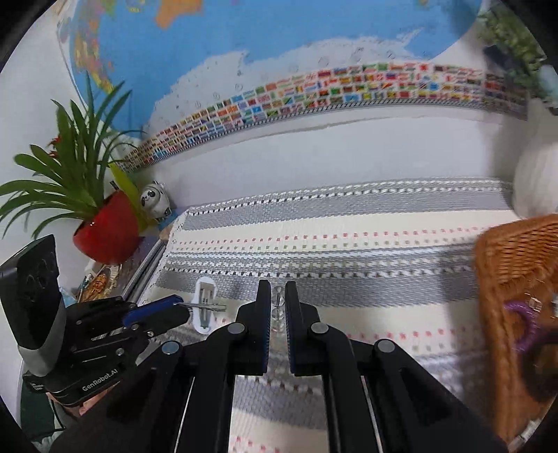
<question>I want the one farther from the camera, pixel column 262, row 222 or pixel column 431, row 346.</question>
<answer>pixel column 262, row 222</answer>
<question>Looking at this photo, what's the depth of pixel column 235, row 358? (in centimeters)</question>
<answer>6.8</answer>
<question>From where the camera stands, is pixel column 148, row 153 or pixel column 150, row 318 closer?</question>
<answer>pixel column 150, row 318</answer>
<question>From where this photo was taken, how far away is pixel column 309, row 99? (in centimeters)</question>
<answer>24.3</answer>
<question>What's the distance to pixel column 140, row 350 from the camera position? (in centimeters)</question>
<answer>11.3</answer>
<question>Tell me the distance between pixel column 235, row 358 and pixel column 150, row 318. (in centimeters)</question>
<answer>11.2</answer>
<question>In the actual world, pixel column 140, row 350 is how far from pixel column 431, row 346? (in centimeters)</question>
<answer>23.6</answer>
